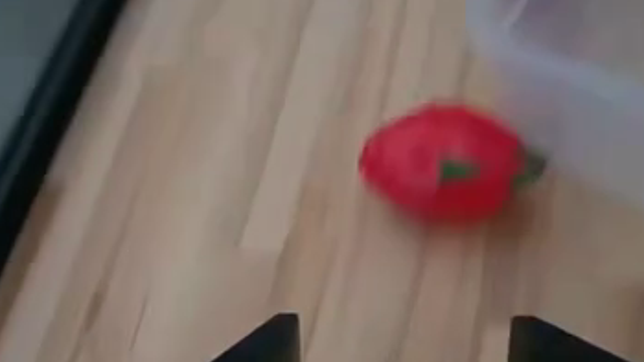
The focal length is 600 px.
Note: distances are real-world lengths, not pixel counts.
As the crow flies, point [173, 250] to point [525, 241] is 16.1 cm.
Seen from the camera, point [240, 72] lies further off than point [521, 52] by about 13.3 cm.
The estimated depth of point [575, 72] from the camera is 19.2 cm.
